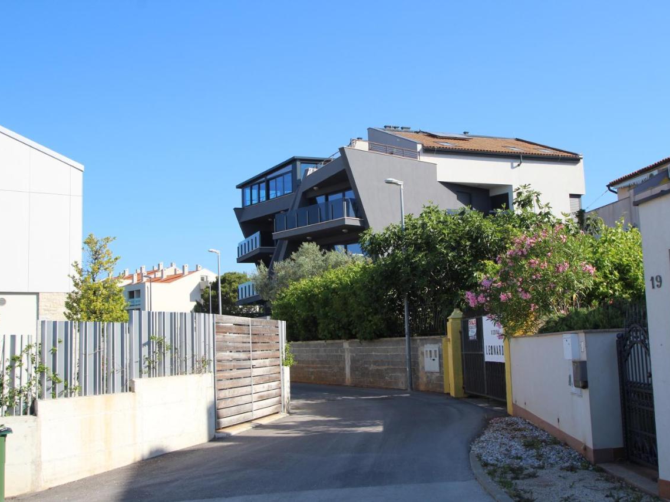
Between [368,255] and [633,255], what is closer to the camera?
[633,255]

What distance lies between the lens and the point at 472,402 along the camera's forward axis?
1842 cm

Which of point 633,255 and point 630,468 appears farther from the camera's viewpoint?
point 633,255

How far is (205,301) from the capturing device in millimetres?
79636

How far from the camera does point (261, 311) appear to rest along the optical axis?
54.7 m

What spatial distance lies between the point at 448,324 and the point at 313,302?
10252 millimetres

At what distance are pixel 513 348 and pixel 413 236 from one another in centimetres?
907

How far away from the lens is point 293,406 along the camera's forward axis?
1916 centimetres

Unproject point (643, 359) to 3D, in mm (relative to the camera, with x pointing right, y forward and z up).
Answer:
(3642, 8288, -1282)

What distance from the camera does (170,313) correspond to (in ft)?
38.9

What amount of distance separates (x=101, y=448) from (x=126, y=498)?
173 cm

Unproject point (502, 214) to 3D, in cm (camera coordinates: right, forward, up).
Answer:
(543, 2263, 118)

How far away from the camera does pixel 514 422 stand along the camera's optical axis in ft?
43.8

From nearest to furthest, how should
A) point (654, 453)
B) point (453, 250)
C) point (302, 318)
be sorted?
1. point (654, 453)
2. point (453, 250)
3. point (302, 318)

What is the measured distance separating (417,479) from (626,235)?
35.3 ft

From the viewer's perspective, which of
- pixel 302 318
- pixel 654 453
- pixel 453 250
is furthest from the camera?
pixel 302 318

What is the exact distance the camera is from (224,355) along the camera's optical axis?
1360 centimetres

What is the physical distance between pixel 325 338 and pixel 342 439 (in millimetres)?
17422

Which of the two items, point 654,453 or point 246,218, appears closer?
point 654,453

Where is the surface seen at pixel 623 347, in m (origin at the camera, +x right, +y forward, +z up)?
(3.64, 8.86, -1.22)

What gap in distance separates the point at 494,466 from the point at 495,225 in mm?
13744

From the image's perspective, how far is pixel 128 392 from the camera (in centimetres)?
1055

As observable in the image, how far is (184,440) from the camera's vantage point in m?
11.8
